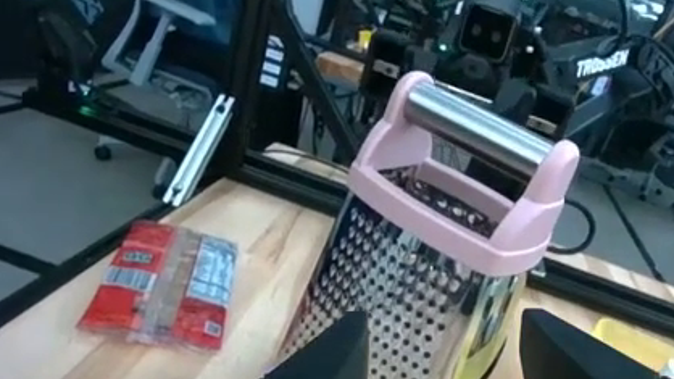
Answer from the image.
**Which would be the incorrect pick if the instruction was 'take the one on the left in this view', the grater or the red snack packet at (160, 302)?**
the grater

**Suppose someone rolled the red snack packet at (160, 302) directly at the grater. Would it head toward the right or left of the photo?**
right

**Under the convention that brightness falls off with distance from the lens in a depth image, which object shows up more dimly, the red snack packet at (160, 302) or the grater?**
the red snack packet

**Assuming they are the same real size, which would fill less of this camera's frame, the red snack packet at (160, 302) or the grater?**
the red snack packet

